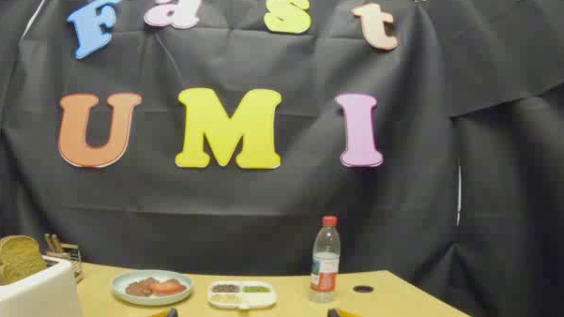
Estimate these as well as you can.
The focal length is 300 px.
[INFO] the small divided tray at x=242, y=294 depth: 25in.
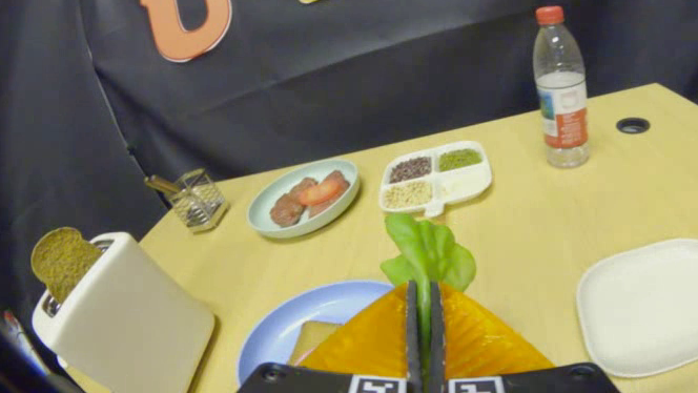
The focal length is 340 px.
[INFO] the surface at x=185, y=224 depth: 25in.
